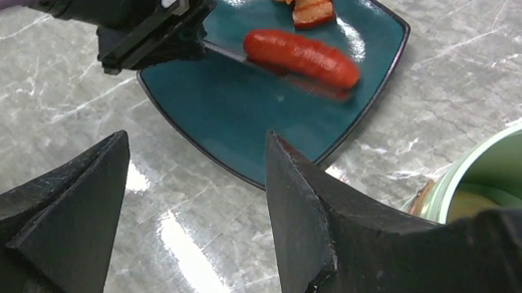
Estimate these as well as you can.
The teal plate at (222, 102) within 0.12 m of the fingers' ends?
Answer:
No
